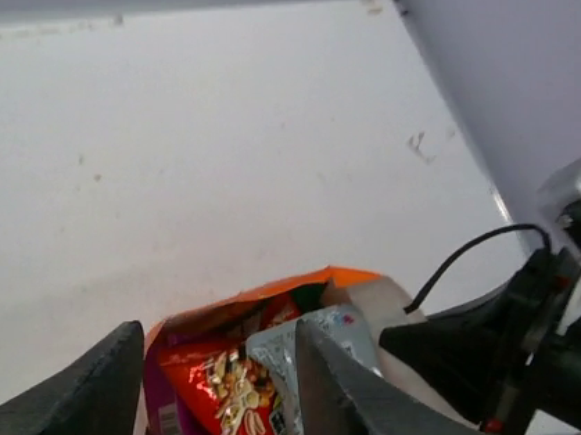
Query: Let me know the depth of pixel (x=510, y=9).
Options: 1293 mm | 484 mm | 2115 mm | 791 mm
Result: 791 mm
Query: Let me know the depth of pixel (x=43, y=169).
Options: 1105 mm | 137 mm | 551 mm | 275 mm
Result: 551 mm
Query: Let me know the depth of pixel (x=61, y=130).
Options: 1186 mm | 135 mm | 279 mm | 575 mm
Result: 575 mm
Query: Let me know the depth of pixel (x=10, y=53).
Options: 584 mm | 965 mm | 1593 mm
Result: 584 mm
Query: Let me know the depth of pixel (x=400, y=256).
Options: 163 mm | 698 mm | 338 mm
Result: 698 mm
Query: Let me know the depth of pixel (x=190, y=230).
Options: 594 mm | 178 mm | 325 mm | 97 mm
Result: 594 mm
